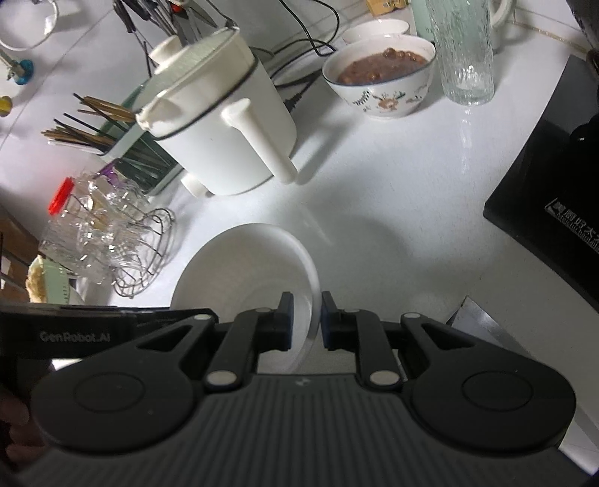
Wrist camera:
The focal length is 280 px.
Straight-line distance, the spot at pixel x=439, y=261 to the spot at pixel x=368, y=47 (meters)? 0.323
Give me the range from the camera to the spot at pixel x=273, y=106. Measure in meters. 0.320
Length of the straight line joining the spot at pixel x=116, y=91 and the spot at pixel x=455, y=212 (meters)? 0.609
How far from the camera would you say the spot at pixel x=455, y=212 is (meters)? 0.236
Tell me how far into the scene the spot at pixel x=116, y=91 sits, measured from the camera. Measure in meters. 0.415
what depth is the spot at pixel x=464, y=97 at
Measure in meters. 0.288
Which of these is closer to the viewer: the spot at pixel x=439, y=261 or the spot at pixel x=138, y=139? spot at pixel x=439, y=261
